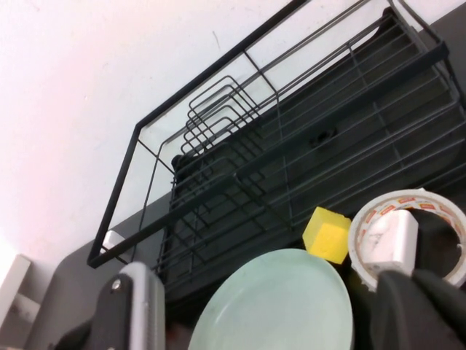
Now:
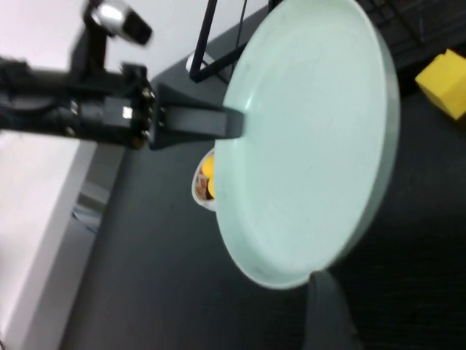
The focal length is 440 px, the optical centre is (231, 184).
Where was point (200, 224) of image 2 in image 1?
out of view
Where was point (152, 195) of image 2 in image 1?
out of view
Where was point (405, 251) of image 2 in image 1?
out of view
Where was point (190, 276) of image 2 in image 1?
out of view
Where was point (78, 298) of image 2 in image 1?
out of view
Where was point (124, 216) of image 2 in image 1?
out of view
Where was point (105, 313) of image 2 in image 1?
out of view
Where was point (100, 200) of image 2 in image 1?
out of view
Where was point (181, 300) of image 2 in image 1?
out of view
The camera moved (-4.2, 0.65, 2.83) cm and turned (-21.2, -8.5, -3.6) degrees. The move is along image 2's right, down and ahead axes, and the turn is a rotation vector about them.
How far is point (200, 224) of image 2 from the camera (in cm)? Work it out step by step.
Match in image 1: out of view, so can't triangulate
Estimated depth ≈ 57.4 cm
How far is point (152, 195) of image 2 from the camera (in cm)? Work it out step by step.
Match in image 1: out of view, so can't triangulate
Estimated depth ≈ 68.1 cm
